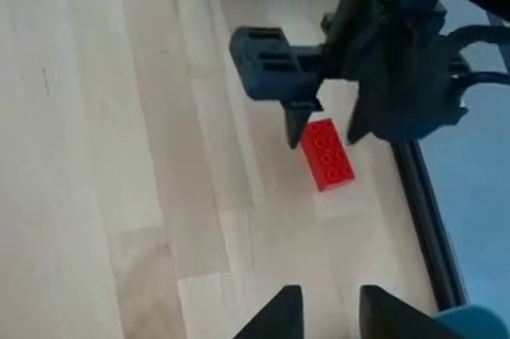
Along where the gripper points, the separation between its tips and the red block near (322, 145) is 0.334 m.
